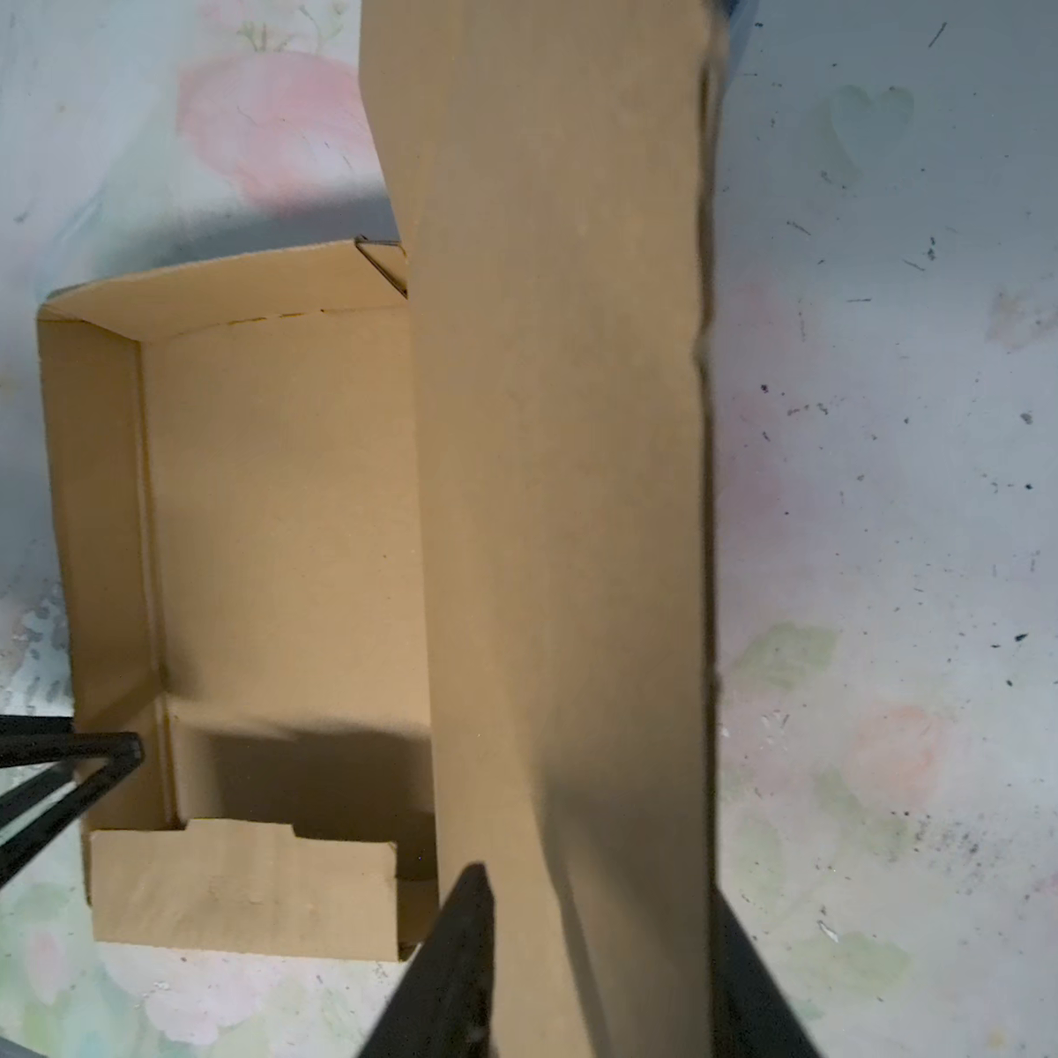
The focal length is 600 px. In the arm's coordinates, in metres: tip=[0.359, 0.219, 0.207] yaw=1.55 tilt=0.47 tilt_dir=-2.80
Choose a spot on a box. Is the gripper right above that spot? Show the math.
Box: at (381, 450)
Going straight down, the gripper lands at: (644, 650)
Gap right in the image ≈ -0.128 m
Gap up in the image ≈ 0.089 m
Image right, in the arm's axes = (cos(yaw), sin(yaw)) = (cos(1.55), sin(1.55)) = (0.021, 1.000)
Image up, in the arm's axes = (-sin(yaw), cos(yaw)) = (-1.000, 0.021)
Move = gap right × image right + gap up × image up = -0.128 × (0.021, 1.000) + 0.089 × (-1.000, 0.021) = (-0.092, -0.126) m
Goal = tip + move = (0.359, 0.219) + (-0.092, -0.126) = (0.267, 0.093) m
Length of the move = √((-0.092)² + (-0.126)²) = 0.156 m
Lined up (within 0.02 m)? 0.156 ≥ 0.02, so no
